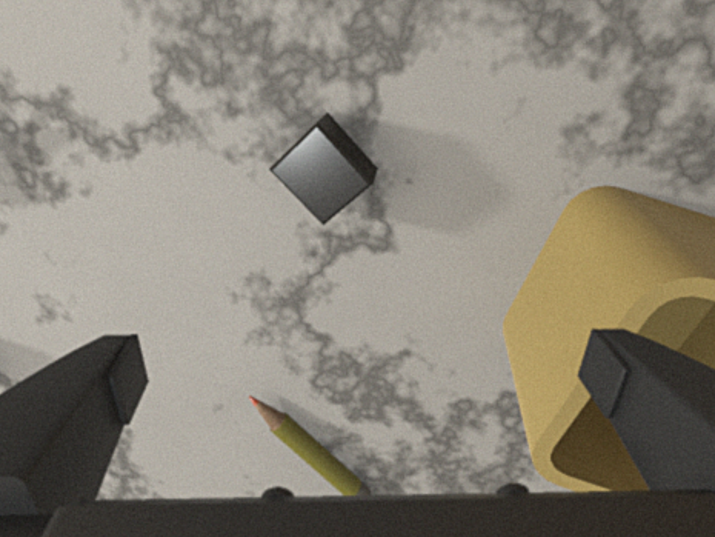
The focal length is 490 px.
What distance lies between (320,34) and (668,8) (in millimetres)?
127

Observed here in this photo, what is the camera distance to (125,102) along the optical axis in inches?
8.67

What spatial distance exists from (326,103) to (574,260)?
0.119 meters

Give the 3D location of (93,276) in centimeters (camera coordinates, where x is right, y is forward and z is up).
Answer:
(-14.9, 26.9, -0.4)

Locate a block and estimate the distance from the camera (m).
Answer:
[325, 170], 0.198 m

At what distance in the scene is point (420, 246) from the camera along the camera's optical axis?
23.6 cm

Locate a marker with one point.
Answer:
(311, 451)

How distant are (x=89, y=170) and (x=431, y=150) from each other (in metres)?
0.167

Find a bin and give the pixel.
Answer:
(620,283)

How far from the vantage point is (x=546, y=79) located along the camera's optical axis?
0.196 metres

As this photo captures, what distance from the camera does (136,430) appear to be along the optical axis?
32.3 cm

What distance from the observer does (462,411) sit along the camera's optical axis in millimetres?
279

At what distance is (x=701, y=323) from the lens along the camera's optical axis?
0.231 m

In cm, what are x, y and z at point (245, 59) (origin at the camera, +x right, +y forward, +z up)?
(-4.8, 20.5, 8.9)

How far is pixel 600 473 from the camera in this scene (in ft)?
0.617

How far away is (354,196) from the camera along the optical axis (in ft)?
0.662
